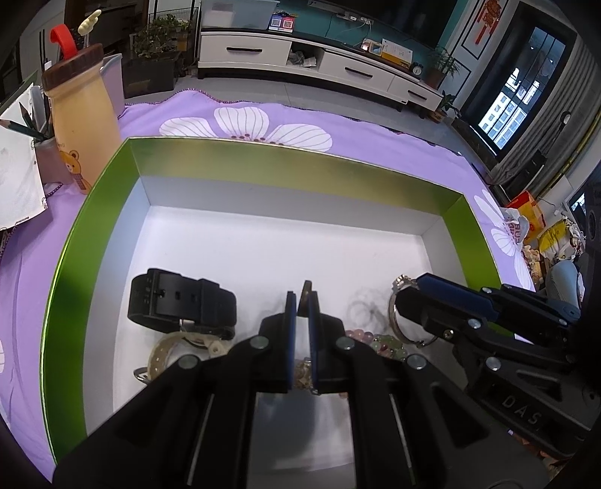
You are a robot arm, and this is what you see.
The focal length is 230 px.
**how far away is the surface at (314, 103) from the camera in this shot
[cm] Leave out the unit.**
132.6

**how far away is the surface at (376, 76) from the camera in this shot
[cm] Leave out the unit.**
138.3

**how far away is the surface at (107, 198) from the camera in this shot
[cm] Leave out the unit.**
10.1

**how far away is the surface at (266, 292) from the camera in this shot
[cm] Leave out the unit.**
15.9

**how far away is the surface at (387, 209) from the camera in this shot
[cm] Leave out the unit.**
18.8

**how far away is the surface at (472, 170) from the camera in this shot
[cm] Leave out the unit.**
41.1

